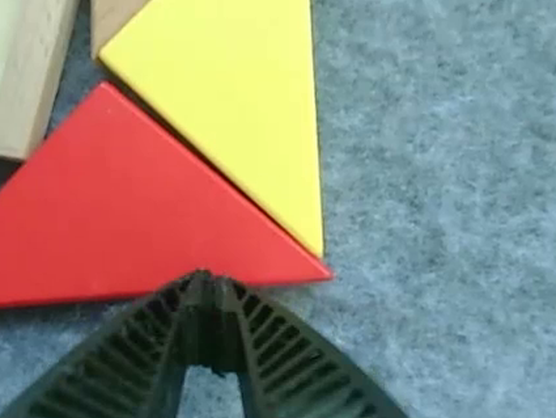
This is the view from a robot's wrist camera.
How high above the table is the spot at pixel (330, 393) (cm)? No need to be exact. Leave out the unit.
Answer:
5
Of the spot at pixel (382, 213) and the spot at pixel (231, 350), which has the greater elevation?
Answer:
spot at pixel (231, 350)
